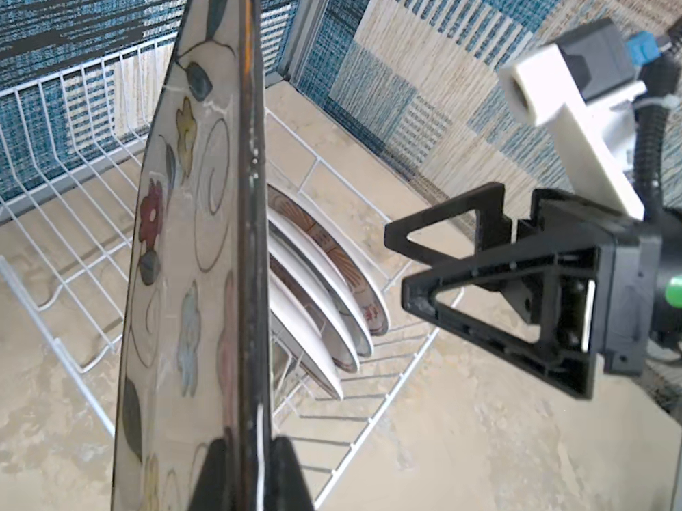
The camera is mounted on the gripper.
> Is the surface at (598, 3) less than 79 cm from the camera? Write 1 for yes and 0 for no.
1
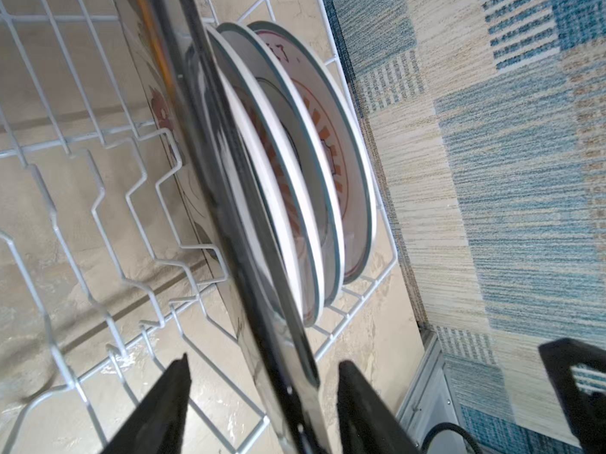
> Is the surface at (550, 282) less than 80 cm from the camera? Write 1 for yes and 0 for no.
1
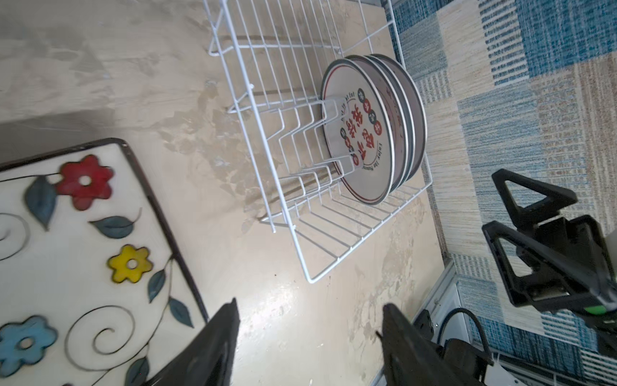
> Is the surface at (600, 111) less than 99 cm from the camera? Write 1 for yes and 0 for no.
1
